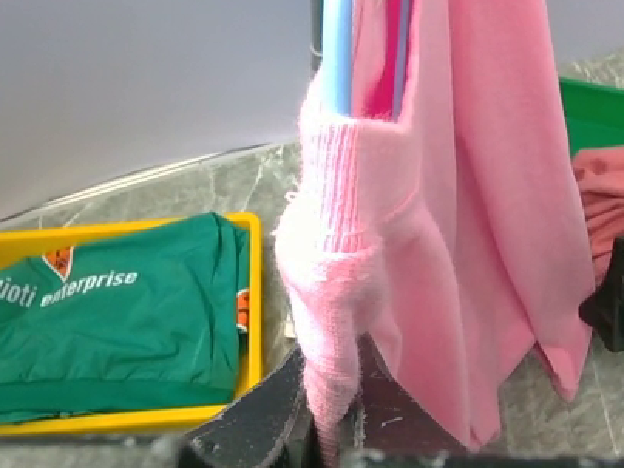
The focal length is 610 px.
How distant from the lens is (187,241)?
69.2 centimetres

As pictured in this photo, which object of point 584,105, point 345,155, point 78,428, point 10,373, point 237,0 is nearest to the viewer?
point 345,155

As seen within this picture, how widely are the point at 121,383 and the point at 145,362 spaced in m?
0.031

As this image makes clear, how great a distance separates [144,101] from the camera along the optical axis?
78.2 cm

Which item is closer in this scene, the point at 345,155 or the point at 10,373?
the point at 345,155

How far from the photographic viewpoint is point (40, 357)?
24.78 inches

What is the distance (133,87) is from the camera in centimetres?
76.3

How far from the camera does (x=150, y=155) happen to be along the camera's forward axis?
846mm

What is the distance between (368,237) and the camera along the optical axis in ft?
0.273

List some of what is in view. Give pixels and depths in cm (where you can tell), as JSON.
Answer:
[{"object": "blue wire", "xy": [339, 14]}, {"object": "yellow tray", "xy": [246, 308], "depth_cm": 64.0}, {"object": "green shirt", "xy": [61, 323], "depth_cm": 66.6}, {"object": "pink cloth", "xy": [478, 200]}]

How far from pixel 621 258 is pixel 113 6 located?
574 mm

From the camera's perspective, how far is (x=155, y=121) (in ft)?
2.653

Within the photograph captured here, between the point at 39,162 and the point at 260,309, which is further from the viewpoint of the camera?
the point at 39,162

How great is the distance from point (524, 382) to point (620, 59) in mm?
604

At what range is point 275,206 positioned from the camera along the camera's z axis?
804 mm

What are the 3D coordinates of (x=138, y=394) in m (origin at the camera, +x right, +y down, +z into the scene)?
(-0.172, 0.161, 0.611)

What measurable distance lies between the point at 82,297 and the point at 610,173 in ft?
1.938

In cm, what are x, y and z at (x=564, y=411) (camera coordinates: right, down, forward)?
(26.4, 18.6, 60.1)
